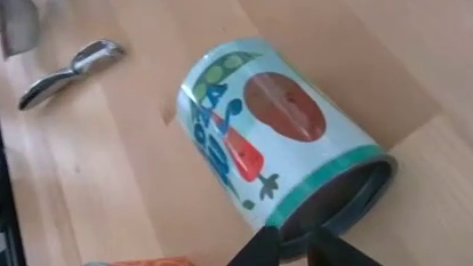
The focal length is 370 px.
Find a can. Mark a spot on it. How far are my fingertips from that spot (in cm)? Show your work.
Where the fingertips would meet: pixel (300, 241), depth ≈ 10.9 cm
Can: pixel (304, 171), depth ≈ 12.5 cm
Forward = object depth − fingertip depth = 12.5 − 10.9 = 1.6 cm
Right of the fingertips ≈ 0.3 cm
Down from the fingertips ≈ -2.1 cm
Straight-line distance = √(forward² + right² + down²) = √(1.6² + 0.3² + (-2.1)²) = 2.7 cm
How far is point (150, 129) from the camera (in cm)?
27.4
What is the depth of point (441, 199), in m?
0.16
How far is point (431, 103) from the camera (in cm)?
16.2
